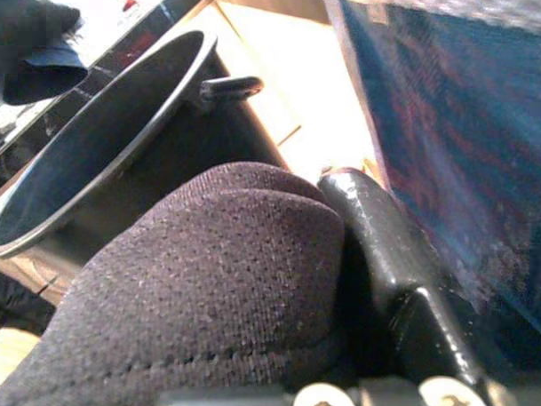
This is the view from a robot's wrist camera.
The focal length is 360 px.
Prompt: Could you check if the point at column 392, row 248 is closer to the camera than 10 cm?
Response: Yes

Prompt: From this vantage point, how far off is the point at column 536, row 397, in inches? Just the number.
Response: 2.1

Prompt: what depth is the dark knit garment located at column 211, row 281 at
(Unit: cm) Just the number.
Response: 5.5

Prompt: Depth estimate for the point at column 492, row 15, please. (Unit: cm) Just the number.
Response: 14.4

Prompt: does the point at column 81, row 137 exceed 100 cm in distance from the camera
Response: No

